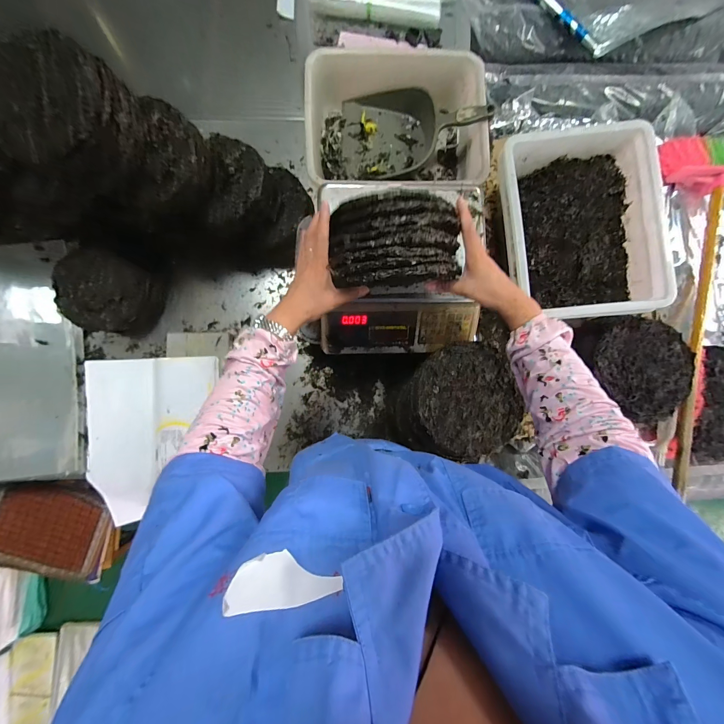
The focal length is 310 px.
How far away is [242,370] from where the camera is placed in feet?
1.280

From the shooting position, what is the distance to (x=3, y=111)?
480mm

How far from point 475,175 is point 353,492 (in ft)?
2.410

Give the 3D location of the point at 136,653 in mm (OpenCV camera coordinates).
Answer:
(-126, 162, 173)

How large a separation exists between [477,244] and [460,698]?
46.3 cm

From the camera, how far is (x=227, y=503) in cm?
26.7

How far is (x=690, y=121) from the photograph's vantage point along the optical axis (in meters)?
0.792

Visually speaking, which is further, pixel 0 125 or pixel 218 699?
pixel 0 125

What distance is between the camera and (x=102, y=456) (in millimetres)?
819

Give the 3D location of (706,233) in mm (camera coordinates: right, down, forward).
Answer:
(834, -311, 751)

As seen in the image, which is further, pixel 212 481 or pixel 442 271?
pixel 442 271

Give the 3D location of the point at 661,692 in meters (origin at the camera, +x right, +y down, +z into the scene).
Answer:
(0.148, 0.164, 0.154)

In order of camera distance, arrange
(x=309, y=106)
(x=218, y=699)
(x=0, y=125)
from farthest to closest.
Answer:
(x=309, y=106) → (x=0, y=125) → (x=218, y=699)

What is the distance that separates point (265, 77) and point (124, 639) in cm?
136.7

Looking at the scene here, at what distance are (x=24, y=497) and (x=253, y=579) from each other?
4.157 ft

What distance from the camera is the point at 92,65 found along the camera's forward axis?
47.0 centimetres

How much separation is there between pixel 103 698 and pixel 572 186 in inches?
36.47

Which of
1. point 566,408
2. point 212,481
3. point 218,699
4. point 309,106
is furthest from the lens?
point 309,106

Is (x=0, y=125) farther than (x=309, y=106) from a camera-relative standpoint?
No

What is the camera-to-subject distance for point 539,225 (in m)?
0.659

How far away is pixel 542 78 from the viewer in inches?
30.06

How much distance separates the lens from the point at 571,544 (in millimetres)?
238

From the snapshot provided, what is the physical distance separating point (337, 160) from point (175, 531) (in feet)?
2.658
